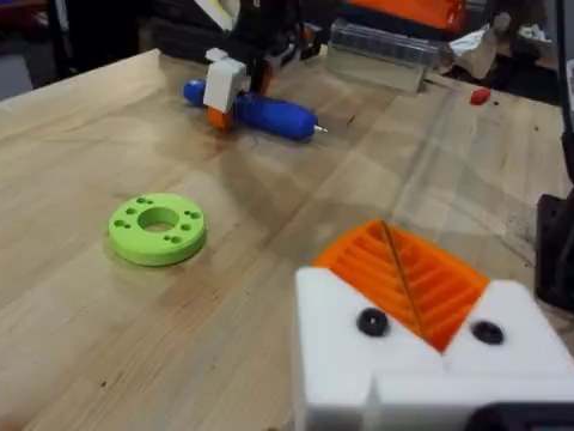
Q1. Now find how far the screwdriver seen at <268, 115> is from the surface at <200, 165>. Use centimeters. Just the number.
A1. 12.9

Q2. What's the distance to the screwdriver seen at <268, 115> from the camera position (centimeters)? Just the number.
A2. 59.8

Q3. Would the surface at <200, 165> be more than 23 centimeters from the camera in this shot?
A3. yes

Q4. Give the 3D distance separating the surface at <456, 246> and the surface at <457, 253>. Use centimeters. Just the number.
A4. 1.3

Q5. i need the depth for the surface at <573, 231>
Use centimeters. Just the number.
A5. 42.1

